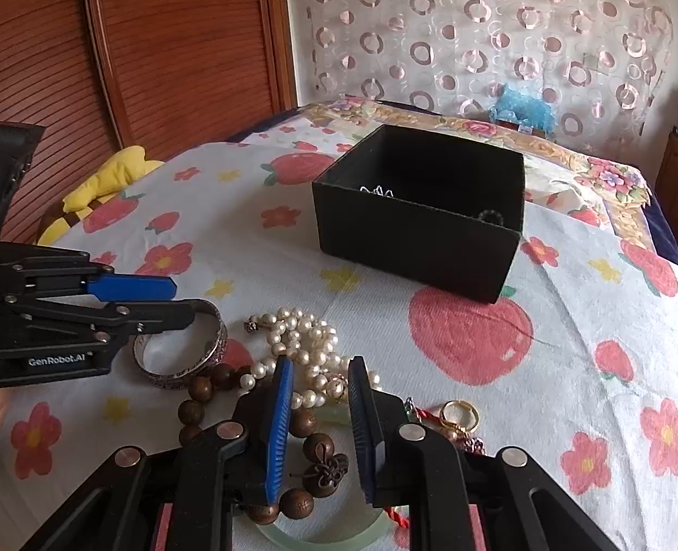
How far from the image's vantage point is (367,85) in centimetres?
194.0

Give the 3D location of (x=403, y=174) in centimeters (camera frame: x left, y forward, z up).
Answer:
(-5.9, 29.1, 9.1)

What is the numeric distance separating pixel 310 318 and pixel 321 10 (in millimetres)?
2292

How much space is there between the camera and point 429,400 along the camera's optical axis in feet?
0.51

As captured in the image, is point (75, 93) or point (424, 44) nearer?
point (75, 93)

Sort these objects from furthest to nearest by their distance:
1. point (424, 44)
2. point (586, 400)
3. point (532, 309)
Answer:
point (424, 44) → point (532, 309) → point (586, 400)

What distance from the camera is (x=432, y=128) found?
3.878 ft

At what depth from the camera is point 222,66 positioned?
3.096 ft

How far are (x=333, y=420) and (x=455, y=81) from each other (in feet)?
6.84

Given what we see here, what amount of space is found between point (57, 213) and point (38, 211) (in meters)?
0.23

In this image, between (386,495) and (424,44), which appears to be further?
(424,44)

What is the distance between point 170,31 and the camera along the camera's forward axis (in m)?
0.70

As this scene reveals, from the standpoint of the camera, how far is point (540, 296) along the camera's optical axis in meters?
0.20

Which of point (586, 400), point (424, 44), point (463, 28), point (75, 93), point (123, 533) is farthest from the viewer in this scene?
point (424, 44)

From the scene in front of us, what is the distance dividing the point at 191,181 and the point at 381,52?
194.3 centimetres

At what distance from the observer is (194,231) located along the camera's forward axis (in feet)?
0.90

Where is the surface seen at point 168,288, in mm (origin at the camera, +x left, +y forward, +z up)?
(112, 202, -8)

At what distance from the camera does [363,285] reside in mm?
217

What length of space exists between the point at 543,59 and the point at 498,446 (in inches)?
81.86

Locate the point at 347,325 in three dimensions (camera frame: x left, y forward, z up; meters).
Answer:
(-0.005, 0.194, -0.029)

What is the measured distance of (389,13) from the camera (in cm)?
154.6

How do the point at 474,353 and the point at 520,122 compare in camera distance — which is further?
the point at 520,122

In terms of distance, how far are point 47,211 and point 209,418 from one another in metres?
0.65
